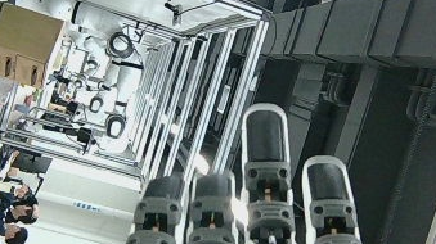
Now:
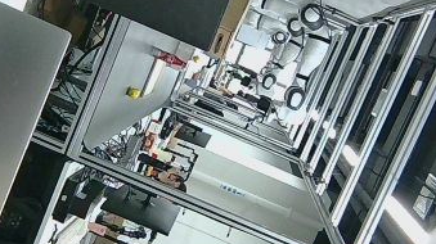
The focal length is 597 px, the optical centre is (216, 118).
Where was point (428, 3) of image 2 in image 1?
[229, 23]
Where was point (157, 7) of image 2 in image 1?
out of view
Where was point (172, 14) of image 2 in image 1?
out of view
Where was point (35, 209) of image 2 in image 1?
out of view
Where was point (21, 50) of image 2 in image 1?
out of view
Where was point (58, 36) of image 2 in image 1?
out of view
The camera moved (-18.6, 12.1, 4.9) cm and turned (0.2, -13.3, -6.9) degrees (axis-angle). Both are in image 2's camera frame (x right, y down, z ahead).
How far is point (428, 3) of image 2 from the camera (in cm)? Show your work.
Same point in image 1: (229, 23)
Lens distortion: small
Without the rotation = (229, 23) rotated by (-0.2, 13.3, 6.9) degrees = (382, 33)
Parallax in x = 382 - 428 = -46 px
Pixels from centre = 382 - 216 = 166 px
Depth = (focal length · move right - pixels from centre · move ahead) / parallax = (597 · (-18.6) - 166 · 4.9) / (-46) = (-11104.2 - 813.4) / (-46) = -11917.6 / (-46) = 259.1 cm
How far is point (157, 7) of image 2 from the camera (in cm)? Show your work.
Same point in image 1: out of view, so can't triangulate
Depth ≈ 74.6 cm
